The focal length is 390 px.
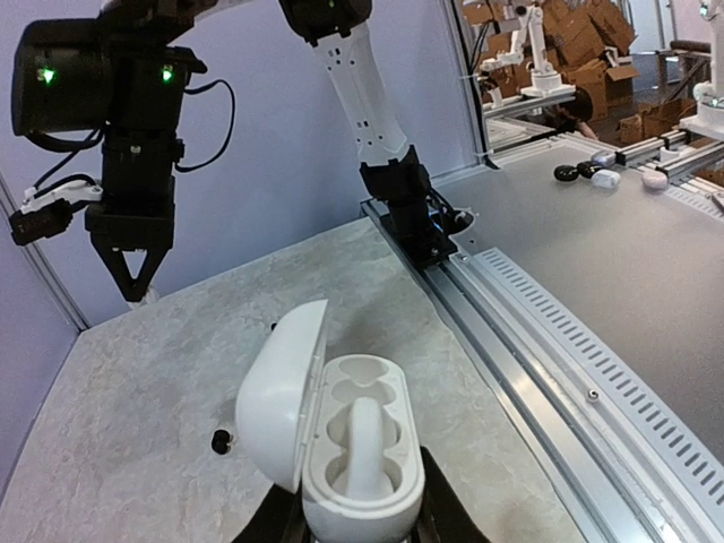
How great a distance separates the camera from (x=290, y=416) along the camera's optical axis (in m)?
0.068

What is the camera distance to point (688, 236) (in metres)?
0.402

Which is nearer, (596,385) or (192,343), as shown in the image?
(596,385)

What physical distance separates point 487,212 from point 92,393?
0.734m

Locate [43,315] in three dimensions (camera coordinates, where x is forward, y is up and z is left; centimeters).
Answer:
(65.2, -10.9, 69.9)

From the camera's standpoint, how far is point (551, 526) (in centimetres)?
21.1

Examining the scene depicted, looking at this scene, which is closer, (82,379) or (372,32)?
(82,379)

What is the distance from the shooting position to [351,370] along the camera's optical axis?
0.096 meters

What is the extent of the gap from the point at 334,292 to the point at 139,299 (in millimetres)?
303

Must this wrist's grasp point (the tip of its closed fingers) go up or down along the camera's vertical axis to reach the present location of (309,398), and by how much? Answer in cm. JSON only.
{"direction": "up", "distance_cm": 2.5}

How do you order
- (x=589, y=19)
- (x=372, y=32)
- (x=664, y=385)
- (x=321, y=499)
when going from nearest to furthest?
(x=321, y=499), (x=664, y=385), (x=372, y=32), (x=589, y=19)

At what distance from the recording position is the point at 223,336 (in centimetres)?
54.5

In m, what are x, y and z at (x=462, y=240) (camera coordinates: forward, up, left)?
(0.571, 0.039, -0.157)

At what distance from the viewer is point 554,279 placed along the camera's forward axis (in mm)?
434

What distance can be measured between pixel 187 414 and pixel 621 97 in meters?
4.887

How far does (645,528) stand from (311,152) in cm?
75.5

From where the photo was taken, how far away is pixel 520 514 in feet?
0.751

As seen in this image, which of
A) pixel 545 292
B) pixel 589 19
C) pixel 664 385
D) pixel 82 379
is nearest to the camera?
pixel 664 385

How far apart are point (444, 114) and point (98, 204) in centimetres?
69.3

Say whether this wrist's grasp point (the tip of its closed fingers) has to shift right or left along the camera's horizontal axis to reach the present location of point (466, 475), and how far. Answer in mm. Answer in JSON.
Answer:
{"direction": "right", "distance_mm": 87}

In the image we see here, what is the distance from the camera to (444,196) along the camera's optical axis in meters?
0.724

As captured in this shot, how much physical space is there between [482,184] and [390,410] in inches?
27.66

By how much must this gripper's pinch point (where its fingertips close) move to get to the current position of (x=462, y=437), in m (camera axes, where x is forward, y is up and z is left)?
(0.213, -0.097, -0.090)

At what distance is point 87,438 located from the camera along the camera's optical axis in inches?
16.49

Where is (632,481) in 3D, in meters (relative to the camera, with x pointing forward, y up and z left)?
(0.211, -0.165, -0.209)

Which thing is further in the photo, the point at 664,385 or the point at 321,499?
the point at 664,385

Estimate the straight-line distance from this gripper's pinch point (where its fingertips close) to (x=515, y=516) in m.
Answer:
0.223
